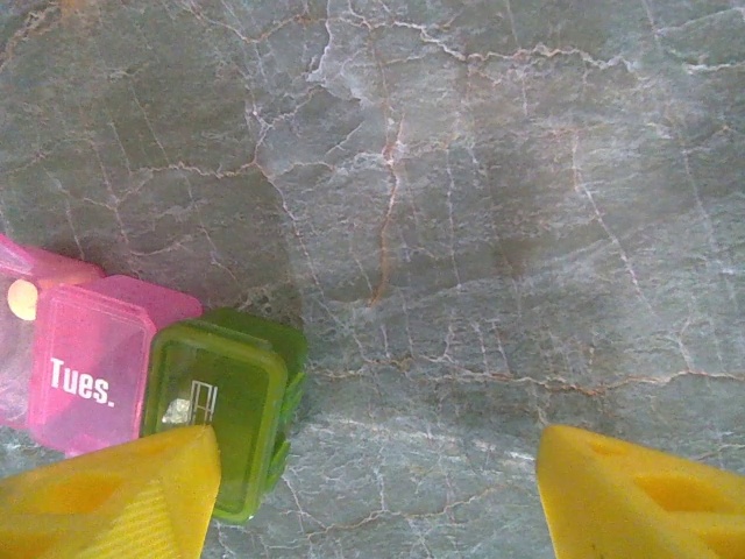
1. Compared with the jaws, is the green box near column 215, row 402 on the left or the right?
left
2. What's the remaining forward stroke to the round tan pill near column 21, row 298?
approximately 24 millimetres
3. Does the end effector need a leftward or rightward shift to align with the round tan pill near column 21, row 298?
left
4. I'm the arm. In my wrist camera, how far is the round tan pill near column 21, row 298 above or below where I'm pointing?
up 22 millimetres
